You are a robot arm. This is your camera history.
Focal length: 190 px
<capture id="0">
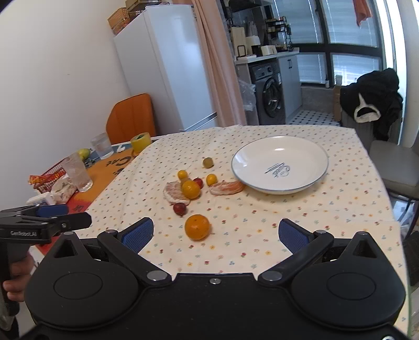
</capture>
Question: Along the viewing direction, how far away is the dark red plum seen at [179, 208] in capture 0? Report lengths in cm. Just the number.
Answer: 36.4

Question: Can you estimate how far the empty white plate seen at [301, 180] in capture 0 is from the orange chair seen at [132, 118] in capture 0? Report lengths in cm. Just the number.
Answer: 125.4

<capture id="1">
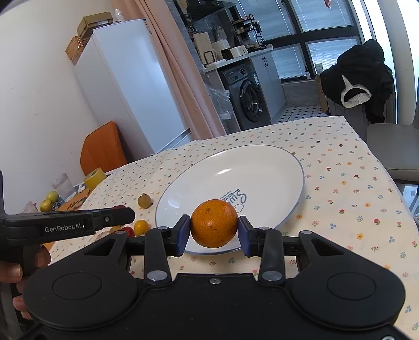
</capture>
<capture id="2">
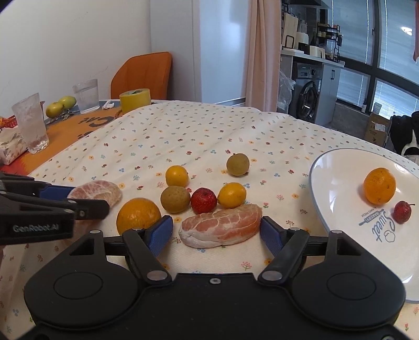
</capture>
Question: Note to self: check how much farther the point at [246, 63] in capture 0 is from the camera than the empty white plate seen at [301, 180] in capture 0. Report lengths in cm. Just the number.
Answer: 112.7

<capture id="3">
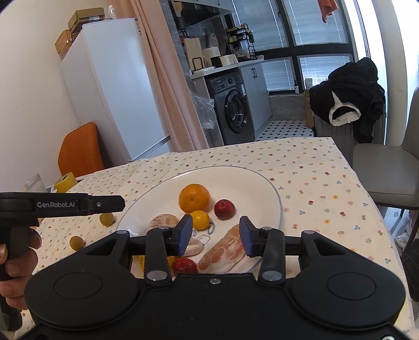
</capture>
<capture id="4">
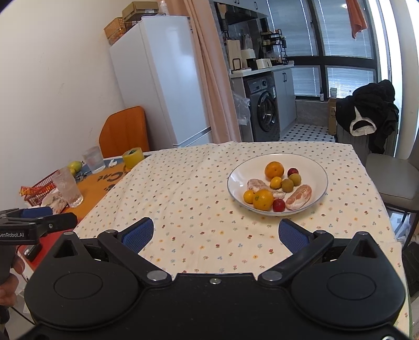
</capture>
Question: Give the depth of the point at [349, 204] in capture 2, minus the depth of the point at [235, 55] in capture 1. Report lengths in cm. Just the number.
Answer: -149.9

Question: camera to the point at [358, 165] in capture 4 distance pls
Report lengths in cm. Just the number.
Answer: 39.6

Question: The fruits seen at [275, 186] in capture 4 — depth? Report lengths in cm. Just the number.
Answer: 38.7

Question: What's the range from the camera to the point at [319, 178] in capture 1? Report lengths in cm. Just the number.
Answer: 24.4

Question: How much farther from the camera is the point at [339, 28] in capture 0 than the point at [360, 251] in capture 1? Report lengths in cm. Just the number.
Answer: 144.8

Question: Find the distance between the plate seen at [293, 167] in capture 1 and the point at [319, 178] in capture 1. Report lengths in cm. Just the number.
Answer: 4.7

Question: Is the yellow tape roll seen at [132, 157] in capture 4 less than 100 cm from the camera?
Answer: Yes

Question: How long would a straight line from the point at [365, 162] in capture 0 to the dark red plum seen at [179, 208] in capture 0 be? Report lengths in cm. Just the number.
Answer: 42.7

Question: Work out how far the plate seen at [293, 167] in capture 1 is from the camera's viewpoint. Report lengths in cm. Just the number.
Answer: 24.0

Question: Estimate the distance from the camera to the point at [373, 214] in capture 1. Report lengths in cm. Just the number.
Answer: 16.1

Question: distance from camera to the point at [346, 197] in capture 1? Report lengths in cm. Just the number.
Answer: 19.8

